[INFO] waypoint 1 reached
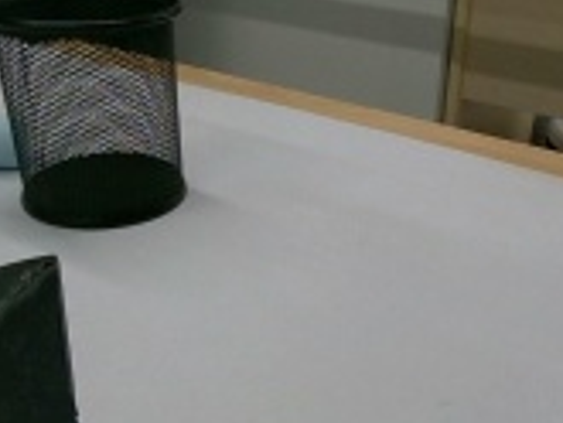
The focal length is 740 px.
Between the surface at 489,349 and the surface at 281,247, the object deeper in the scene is the surface at 281,247.
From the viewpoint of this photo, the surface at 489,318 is 29.3 centimeters away.
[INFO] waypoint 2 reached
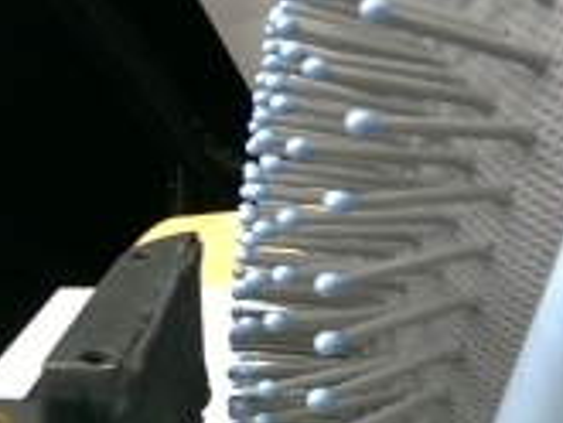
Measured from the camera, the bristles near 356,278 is 8.0 centimeters away.
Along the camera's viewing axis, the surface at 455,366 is 7.6 centimeters out.
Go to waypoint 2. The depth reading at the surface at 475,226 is 7.3 centimeters.
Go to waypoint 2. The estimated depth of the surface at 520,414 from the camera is 6.9 centimeters.
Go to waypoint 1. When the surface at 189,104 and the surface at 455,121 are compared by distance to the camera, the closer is the surface at 189,104.
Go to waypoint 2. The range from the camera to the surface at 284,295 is 8.5 centimeters.
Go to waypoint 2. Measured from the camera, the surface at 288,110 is 8.5 centimeters away.
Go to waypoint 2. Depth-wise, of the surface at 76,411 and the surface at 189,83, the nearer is the surface at 76,411.
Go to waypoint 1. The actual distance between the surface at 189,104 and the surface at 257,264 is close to 23.6 centimeters.
